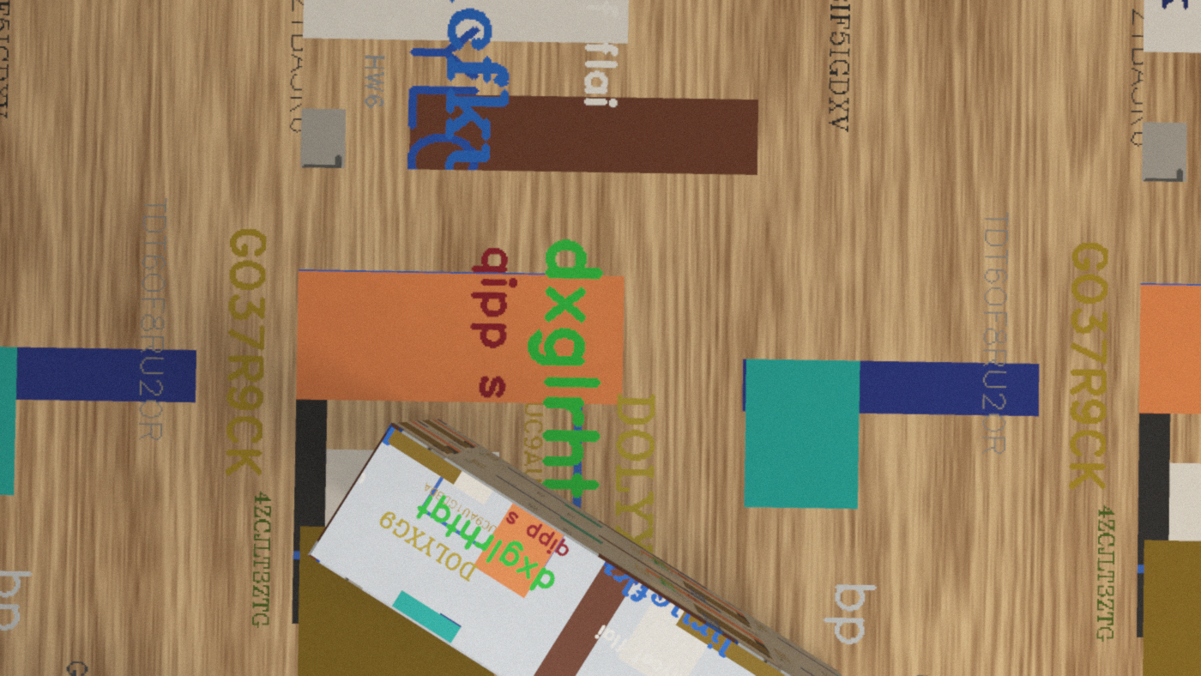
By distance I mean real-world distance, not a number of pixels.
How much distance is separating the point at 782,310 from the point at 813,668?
7.25 inches

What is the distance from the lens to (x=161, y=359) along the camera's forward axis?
1174 mm

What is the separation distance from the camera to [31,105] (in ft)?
3.861

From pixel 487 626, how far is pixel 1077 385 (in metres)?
0.370

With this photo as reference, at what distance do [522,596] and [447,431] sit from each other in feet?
0.680

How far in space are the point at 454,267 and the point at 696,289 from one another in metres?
0.102

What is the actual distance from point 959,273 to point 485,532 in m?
0.345

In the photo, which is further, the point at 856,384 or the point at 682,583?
the point at 856,384

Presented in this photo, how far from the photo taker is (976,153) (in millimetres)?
1177

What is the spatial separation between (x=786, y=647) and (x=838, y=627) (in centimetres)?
9.1

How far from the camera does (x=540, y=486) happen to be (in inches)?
44.77

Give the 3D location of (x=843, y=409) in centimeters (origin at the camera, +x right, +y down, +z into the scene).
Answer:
(10.2, 3.0, 117.4)

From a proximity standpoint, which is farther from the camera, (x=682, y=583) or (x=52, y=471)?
(x=52, y=471)

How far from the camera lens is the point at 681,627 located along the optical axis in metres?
0.900

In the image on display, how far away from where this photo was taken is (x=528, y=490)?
3.413 feet

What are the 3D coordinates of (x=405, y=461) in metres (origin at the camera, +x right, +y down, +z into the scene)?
(-0.063, 0.040, 0.901)

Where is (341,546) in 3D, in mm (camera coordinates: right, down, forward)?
(-83, 67, 901)

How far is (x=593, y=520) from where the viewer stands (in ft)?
3.717

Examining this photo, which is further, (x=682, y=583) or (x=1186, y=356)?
(x=1186, y=356)

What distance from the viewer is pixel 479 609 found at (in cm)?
90.0

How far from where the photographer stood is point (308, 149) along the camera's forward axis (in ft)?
3.860
